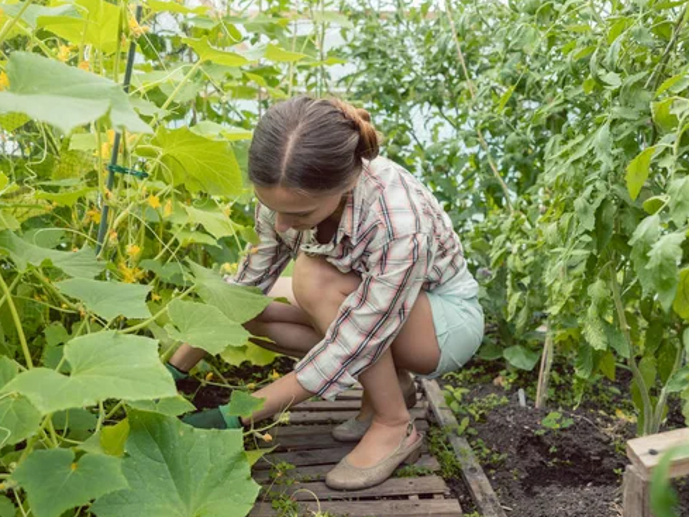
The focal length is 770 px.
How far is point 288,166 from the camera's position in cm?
171

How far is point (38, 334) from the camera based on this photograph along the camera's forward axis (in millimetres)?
1970

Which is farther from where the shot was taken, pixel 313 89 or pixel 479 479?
pixel 313 89

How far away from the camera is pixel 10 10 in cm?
134

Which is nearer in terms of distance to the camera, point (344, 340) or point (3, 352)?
point (3, 352)

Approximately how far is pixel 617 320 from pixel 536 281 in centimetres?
51

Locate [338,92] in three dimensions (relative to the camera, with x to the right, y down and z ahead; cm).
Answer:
(-3, -86, 399)

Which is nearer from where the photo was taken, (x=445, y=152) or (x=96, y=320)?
(x=96, y=320)

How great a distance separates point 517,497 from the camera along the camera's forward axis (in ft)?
6.81

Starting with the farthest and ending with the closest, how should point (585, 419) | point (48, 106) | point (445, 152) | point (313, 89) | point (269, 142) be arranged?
1. point (313, 89)
2. point (445, 152)
3. point (585, 419)
4. point (269, 142)
5. point (48, 106)

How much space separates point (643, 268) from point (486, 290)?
1619mm

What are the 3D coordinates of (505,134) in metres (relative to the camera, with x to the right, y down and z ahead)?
(0.62, -0.48, 2.99)

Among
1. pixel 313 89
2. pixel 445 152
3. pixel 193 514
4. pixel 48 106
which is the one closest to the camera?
pixel 48 106

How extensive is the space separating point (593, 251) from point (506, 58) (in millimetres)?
1268

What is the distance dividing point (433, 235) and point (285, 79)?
5.28 feet

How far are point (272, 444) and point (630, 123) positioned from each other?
4.28 feet

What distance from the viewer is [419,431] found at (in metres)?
2.33

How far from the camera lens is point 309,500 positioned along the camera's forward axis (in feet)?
6.47

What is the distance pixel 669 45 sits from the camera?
162 cm

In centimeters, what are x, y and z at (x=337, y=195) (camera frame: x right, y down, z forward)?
(-2, -15, 181)

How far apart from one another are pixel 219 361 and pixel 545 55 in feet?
4.83

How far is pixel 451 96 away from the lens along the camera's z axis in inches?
133

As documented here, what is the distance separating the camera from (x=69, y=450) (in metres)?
1.18
